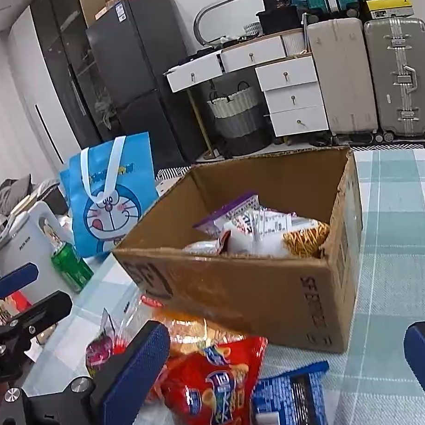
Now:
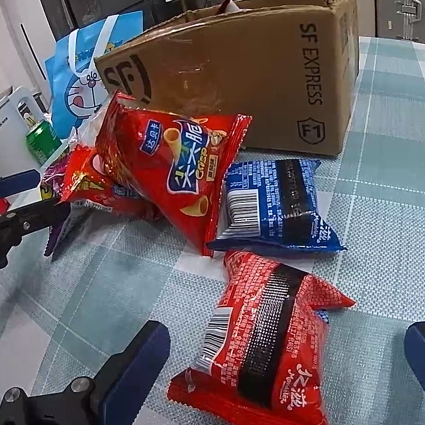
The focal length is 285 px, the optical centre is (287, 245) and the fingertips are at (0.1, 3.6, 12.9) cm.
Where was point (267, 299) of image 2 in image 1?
out of view
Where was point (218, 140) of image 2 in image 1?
[243, 378]
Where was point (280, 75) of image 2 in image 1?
[287, 307]
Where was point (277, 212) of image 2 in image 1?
out of view
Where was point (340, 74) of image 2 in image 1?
[339, 299]
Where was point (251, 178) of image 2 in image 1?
[272, 402]
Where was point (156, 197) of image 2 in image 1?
out of view
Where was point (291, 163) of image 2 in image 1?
[302, 381]
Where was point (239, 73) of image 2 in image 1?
[251, 301]
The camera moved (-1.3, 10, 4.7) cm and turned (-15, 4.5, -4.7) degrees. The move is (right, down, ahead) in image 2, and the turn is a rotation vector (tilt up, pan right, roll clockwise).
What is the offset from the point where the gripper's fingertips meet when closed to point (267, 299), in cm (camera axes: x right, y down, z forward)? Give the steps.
In image 1: out of view, so can't triangulate
Estimated depth ~ 11.7 cm
Right of the camera = (x - centre x) * depth / focal length = (267 - 287) * 11.7 / 285 = -0.8 cm
Down from the camera = (y - centre y) * depth / focal length = (299 - 245) * 11.7 / 285 = 2.2 cm
From the fingertips = (right, down, depth) - fingertips = (-0.8, 2.2, 11.7) - (0.1, 3.6, 12.9) = (-0.9, -1.4, -1.2) cm
Between the fingers? maybe
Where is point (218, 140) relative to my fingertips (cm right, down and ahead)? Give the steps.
In image 1: (243, 378)
Lens distortion: too large to triangulate
Estimated depth ~ 15.5 cm
Right of the camera ~ -4.0 cm
Down from the camera ~ -6.1 cm
From the fingertips = (right, down, depth) - fingertips = (-4.0, -6.1, 15.5) - (0.1, 3.6, 12.9) = (-4.1, -9.7, 2.6) cm
Between the fingers? no
